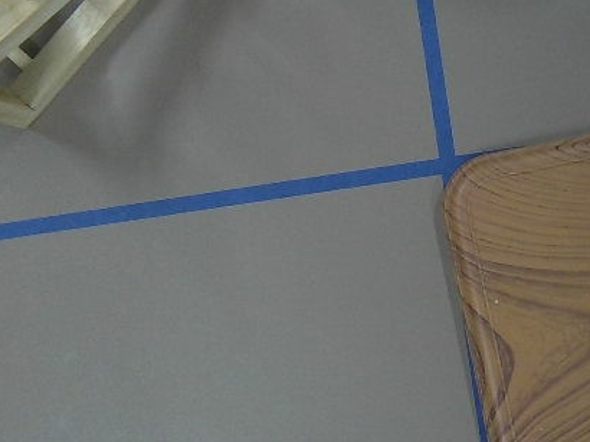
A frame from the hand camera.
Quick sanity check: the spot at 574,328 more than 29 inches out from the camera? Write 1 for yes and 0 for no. 0
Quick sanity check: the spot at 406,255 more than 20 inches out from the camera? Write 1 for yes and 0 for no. 0
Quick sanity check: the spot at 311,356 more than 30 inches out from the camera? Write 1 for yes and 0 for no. 0
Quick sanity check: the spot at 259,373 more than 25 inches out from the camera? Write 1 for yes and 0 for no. 0
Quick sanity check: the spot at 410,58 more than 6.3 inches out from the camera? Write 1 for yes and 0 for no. 1
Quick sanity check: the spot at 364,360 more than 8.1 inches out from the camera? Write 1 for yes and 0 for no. 1
